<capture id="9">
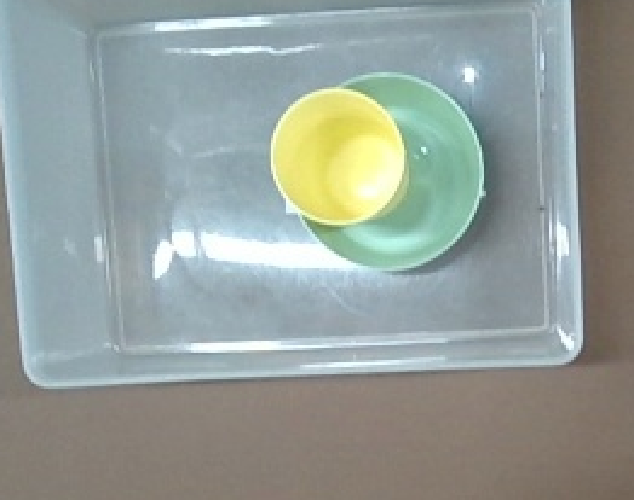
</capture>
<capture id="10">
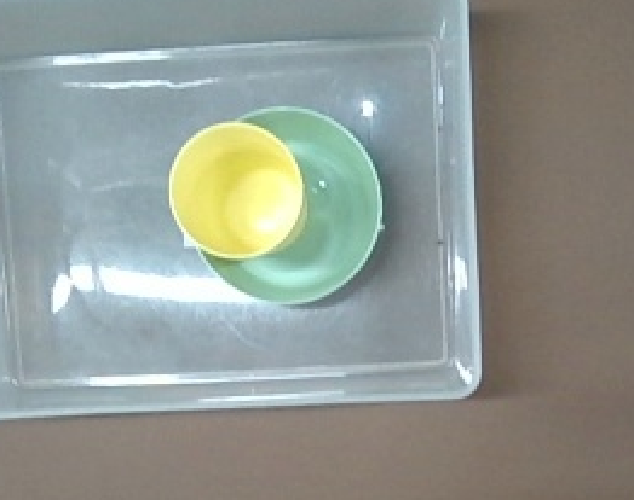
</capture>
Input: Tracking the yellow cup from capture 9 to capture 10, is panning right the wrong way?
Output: yes
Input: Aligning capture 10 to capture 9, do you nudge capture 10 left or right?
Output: right
